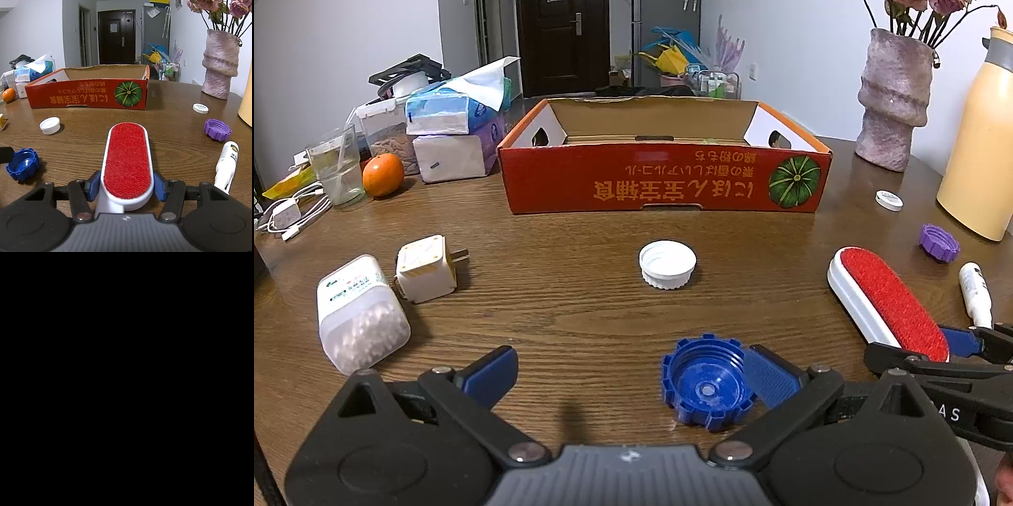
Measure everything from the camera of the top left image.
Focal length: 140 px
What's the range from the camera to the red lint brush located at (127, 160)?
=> That's 0.137 m.
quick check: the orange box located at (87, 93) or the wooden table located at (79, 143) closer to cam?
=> The wooden table is in front.
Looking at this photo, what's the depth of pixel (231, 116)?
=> It's 0.313 m away.
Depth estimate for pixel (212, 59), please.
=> The depth is 0.372 m.
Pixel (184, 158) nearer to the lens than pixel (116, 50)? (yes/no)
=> yes
